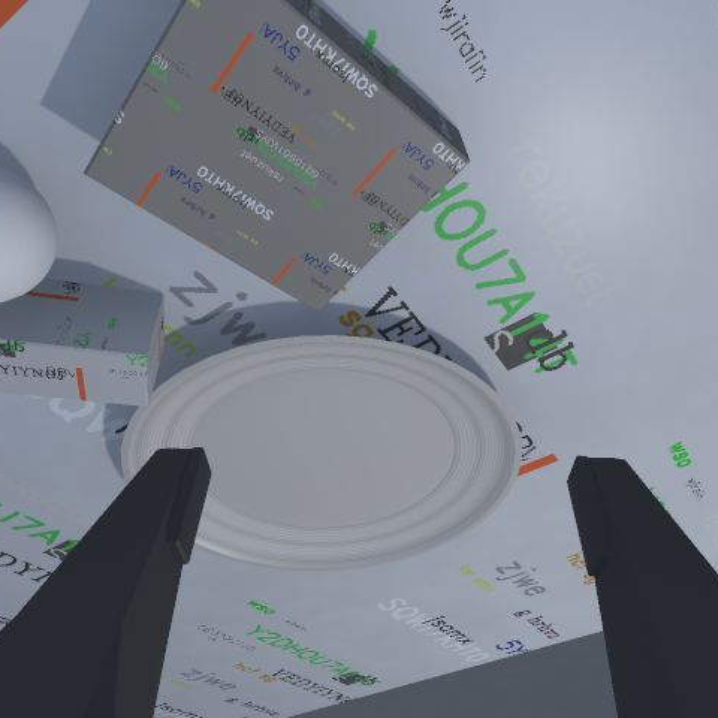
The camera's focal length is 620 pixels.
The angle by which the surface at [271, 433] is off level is 0°.
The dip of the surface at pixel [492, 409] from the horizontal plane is 29°.
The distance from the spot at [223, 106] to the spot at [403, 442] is 195 millimetres.
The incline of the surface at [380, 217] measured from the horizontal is 0°.
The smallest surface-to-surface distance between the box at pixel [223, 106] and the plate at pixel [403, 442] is 19 millimetres.
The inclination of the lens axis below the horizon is 45°.
